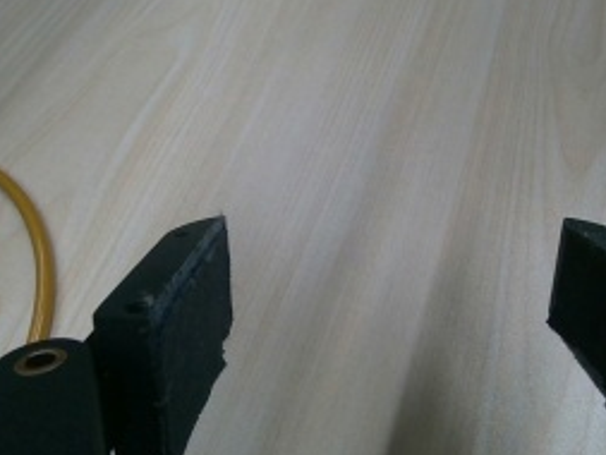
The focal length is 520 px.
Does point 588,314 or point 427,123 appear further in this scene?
point 427,123

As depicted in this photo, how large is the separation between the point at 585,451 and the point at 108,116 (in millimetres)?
196

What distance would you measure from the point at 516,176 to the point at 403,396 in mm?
83

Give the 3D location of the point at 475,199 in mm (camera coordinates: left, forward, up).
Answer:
(-57, 168, 9)

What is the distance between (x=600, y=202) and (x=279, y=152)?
11.0 cm

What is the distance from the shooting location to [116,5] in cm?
24.1

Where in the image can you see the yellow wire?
(8, 187)

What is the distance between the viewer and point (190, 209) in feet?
0.595

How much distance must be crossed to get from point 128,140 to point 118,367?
143 millimetres

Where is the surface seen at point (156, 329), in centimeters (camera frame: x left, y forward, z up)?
(2.0, 7.3, -1.4)

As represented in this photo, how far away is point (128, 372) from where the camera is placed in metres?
0.074

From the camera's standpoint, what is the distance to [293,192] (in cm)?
17.9

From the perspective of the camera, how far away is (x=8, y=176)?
0.197 meters

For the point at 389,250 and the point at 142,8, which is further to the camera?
the point at 142,8

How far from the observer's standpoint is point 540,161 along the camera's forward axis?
0.171m

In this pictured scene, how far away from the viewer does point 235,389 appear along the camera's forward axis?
149mm

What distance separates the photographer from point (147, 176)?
0.191 meters

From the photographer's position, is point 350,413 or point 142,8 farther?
point 142,8
